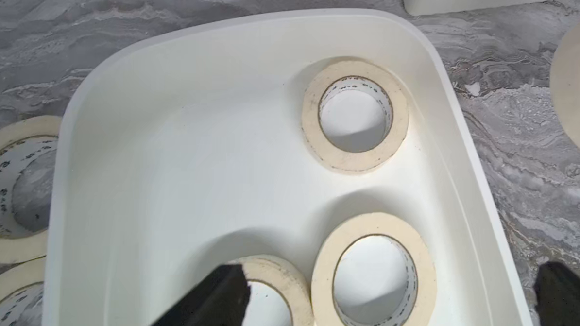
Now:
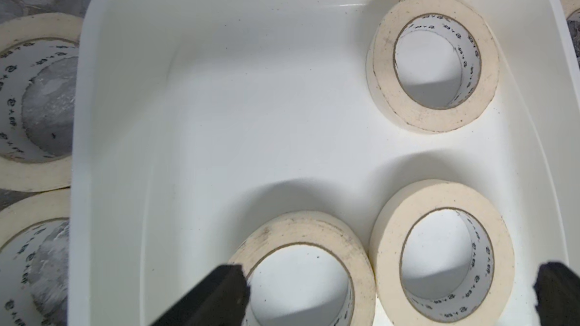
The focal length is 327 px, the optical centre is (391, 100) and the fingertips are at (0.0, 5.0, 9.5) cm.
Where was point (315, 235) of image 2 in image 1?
[256, 272]
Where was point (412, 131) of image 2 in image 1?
[342, 174]
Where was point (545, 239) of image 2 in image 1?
[463, 254]
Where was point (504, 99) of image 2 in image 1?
[420, 137]
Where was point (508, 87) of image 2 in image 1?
[422, 126]
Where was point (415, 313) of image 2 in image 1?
out of view
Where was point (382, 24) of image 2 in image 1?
[308, 90]
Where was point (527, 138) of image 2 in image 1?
[439, 167]
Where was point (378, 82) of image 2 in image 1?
[306, 137]
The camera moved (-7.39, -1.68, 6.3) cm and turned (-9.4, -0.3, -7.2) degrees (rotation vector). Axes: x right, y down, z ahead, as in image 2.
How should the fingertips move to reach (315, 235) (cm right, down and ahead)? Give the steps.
In image 1: (256, 272)
Lens distortion: small
Without the rotation = (256, 272) rotated by (9.4, 0.3, 7.2) degrees = (251, 192)
Parallax in x = 251 − 315 = -64 px
Pixels from centre = 251 − 391 = -140 px
Depth = (focal length × move right − pixels from centre × move ahead) / parallax = (327 × (-7.39) − (-140) × 6.3) / (-64) = (-2416.53 − (-882)) / (-64) = -1534.53 / (-64) = 24.0 cm
Right of the camera ≈ -5.6 cm
Down from the camera ≈ 9.4 cm
From the fingertips = (right, down, depth) − fingertips = (-5.6, 9.4, 24.0) − (0.0, 5.0, 9.5) = (-5.6, 4.4, 14.5) cm
Is that point where the fingertips would close? no
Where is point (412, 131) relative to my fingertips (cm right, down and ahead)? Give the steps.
In image 1: (342, 174)
Lens distortion: small
Without the rotation = (342, 174) rotated by (9.4, 0.3, 7.2) degrees = (339, 113)
Parallax in x = 339 − 412 = -73 px
Pixels from centre = 339 − 391 = -52 px
Depth = (focal length × move right − pixels from centre × move ahead) / parallax = (327 × (-7.39) − (-52) × 6.3) / (-73) = (-2416.53 − (-327.6)) / (-73) = -2088.93 / (-73) = 28.6 cm
Right of the camera ≈ 1.9 cm
Down from the camera ≈ 2.5 cm
From the fingertips = (right, down, depth) − fingertips = (1.9, 2.5, 28.6) − (0.0, 5.0, 9.5) = (1.9, -2.5, 19.1) cm
Is that point where the fingertips would close? no
